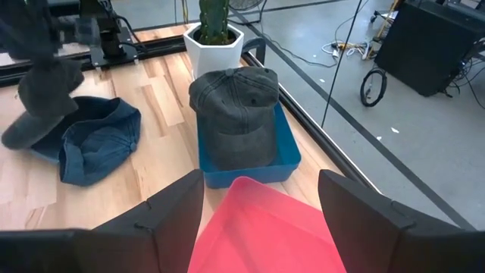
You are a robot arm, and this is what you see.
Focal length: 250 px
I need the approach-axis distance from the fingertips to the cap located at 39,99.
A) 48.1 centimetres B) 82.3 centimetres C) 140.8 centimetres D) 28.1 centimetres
D)
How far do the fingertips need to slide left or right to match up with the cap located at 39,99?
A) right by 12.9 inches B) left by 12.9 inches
B)
